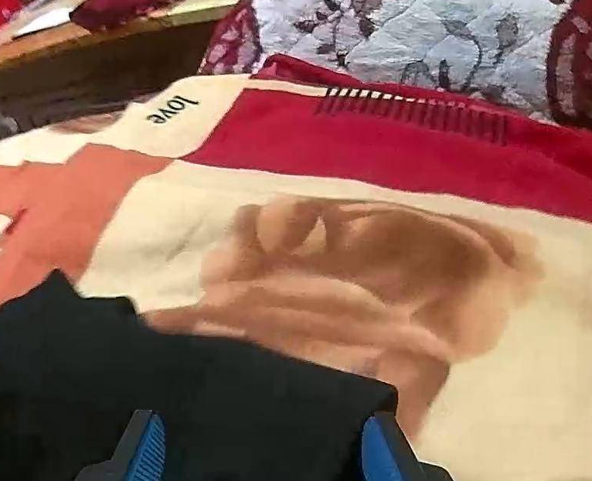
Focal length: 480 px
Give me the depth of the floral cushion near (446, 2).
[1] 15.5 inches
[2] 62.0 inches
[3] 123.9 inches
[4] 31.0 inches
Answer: 1
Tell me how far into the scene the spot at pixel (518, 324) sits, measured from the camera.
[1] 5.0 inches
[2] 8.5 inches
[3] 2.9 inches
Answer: 2
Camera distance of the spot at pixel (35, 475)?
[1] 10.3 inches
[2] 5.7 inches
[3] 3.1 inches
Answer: 2
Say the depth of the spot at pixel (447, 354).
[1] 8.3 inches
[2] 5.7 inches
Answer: 1
